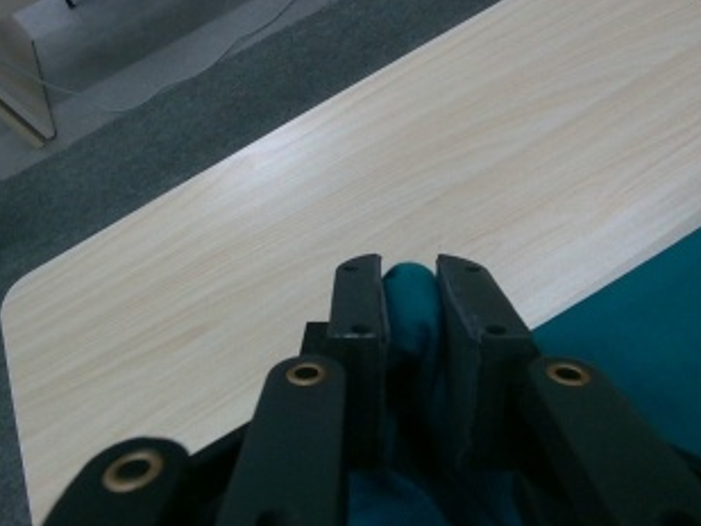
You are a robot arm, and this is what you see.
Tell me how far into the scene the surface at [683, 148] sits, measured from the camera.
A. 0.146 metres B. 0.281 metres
B
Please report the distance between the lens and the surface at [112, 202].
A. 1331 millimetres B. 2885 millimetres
A
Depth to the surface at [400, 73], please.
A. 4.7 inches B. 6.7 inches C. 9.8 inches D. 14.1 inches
D
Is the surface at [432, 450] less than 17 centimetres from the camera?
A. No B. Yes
B
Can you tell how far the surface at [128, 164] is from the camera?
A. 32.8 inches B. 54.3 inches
B
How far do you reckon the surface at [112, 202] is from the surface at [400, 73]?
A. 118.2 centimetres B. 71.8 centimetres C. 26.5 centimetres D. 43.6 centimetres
A
